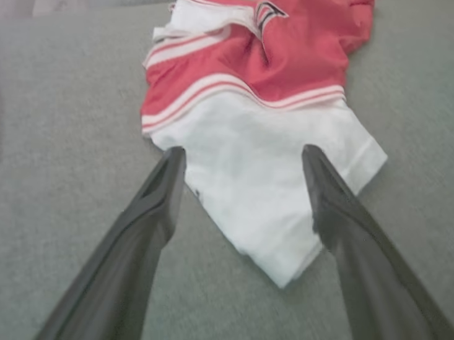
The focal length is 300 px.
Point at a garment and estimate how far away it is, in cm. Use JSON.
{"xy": [246, 60], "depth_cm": 24.1}
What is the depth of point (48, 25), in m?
0.312
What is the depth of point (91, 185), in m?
0.166
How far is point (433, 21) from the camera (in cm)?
39.1
